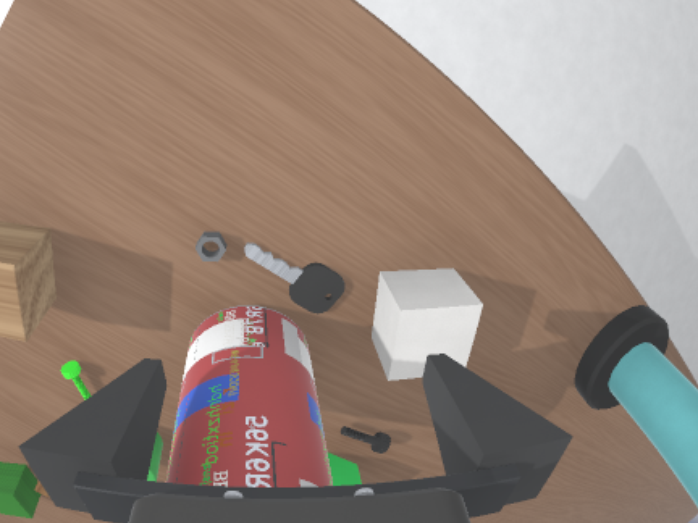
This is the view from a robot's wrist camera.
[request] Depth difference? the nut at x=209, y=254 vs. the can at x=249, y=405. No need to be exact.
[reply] 2 inches
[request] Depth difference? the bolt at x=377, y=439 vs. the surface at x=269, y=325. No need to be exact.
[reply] 3 inches
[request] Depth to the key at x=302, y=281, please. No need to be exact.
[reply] 9 inches
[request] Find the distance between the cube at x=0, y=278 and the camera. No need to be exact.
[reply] 6 inches
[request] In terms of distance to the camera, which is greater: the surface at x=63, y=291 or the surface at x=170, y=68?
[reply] the surface at x=63, y=291
